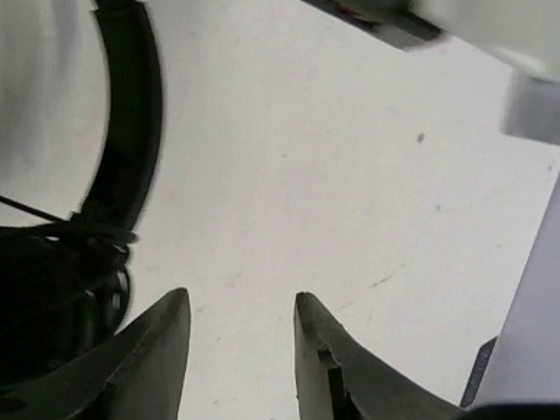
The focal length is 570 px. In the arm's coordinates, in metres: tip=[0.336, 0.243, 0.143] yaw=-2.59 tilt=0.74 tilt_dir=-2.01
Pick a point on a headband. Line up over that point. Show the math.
Headband: at (132, 88)
Where the gripper would land: (71, 166)
Error right in the image ≈ 0.006 m
Error up in the image ≈ 0.042 m
Image right, in the arm's axes = (cos(yaw), sin(yaw)) = (cos(-2.59), sin(-2.59)) = (-0.852, -0.524)
Image up, in the arm's axes = (-sin(yaw), cos(yaw)) = (0.524, -0.852)
Move = error right × image right + error up × image up = 0.006 × (-0.852, -0.524) + 0.042 × (0.524, -0.852) = (0.017, -0.039) m
Goal = tip + move = (0.336, 0.243) + (0.017, -0.039) = (0.353, 0.204) m
Distance to move = √(0.017² + (-0.039)²) = 0.043 m
Lined up to begin with (within 0.02 m)? 0.043 ≥ 0.02, so no
